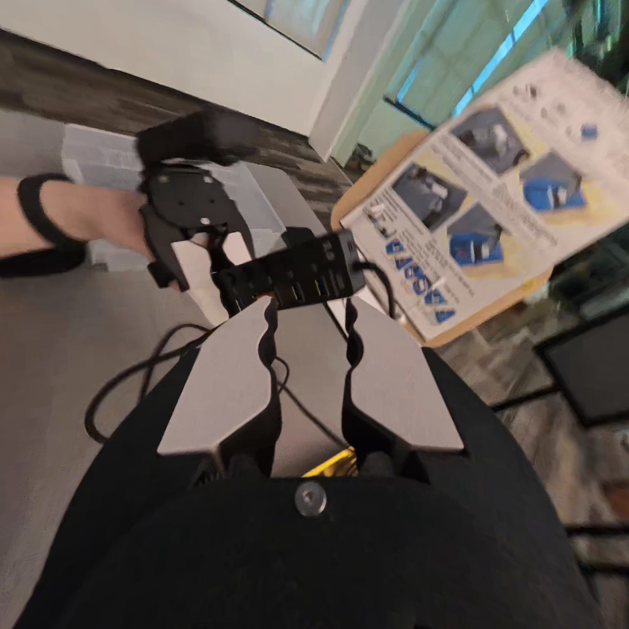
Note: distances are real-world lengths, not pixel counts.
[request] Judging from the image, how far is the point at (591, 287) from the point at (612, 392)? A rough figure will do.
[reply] 605 centimetres or so.
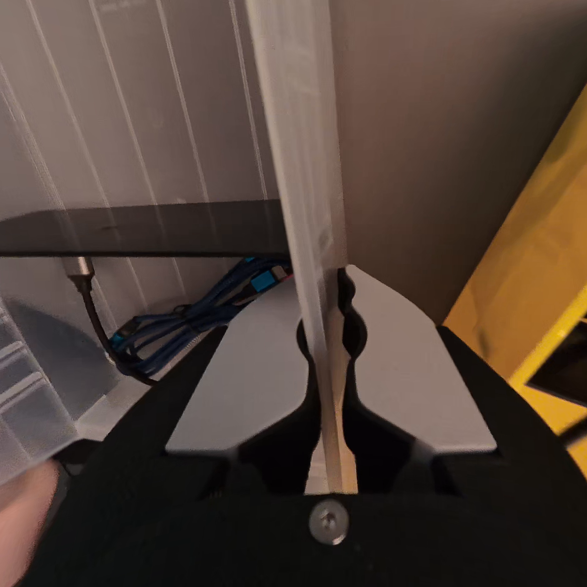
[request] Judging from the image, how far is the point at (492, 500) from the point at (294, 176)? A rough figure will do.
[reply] 7 centimetres or so.
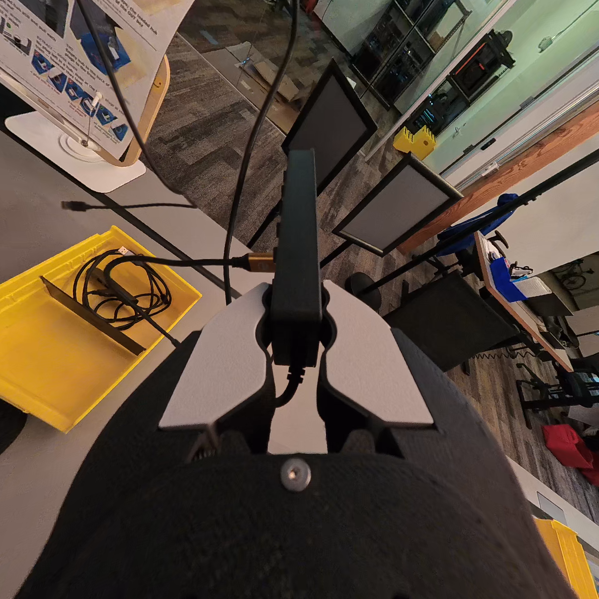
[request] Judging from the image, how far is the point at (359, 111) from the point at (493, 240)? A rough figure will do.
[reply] 293 centimetres or so.
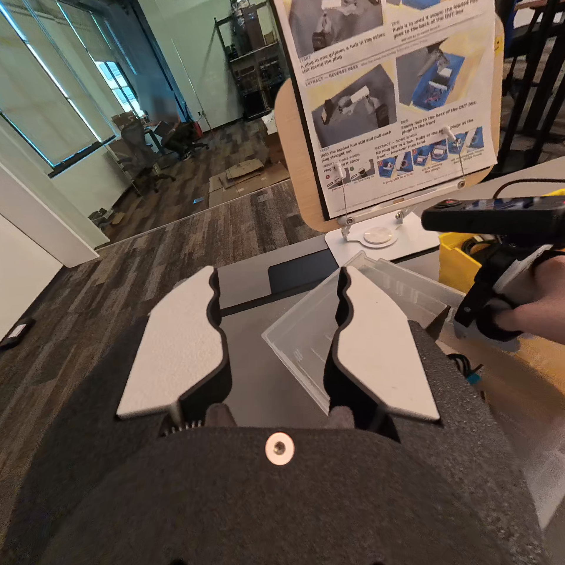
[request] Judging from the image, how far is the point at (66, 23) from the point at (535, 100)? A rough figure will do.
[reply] 705 centimetres or so.
